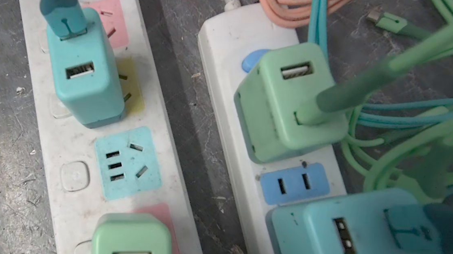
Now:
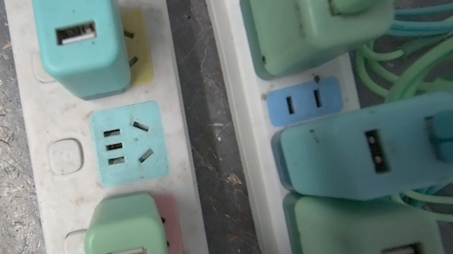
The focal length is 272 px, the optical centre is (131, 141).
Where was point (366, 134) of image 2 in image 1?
[335, 220]
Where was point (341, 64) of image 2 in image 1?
[325, 153]
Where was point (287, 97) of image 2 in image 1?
[279, 179]
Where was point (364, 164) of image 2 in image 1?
[334, 247]
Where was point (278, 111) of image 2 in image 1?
[271, 190]
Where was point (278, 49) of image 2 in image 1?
[263, 143]
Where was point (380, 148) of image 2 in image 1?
[348, 233]
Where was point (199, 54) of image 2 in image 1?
[204, 136]
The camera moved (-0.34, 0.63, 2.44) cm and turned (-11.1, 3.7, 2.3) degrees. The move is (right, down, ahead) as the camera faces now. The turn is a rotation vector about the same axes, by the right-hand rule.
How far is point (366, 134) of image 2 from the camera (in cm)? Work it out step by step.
In image 1: (335, 220)
Lens distortion: small, but non-square pixels can throw off triangulation
Depth by eye ≈ 8.6 cm
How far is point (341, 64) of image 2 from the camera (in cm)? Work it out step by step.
In image 1: (325, 153)
Lens distortion: small, but non-square pixels can throw off triangulation
Depth by eye ≈ 12.8 cm
